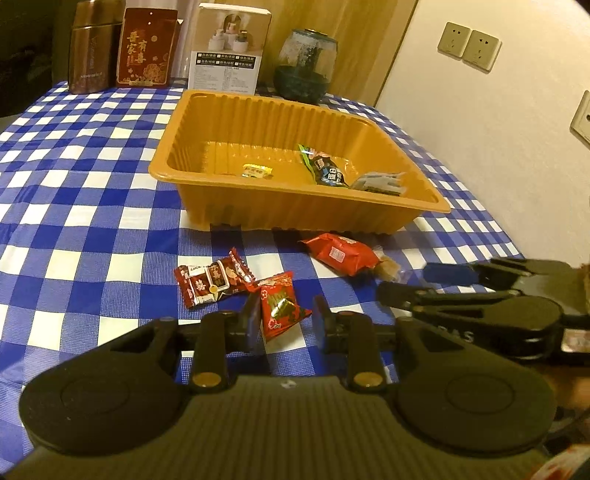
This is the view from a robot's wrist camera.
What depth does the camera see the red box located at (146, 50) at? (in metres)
0.381 metres
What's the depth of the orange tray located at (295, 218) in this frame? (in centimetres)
23.5 centimetres
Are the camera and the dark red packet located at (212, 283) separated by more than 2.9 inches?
yes
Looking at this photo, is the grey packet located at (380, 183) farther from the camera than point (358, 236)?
no
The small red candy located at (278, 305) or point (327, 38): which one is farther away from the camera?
point (327, 38)
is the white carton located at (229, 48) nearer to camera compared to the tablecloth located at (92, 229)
no
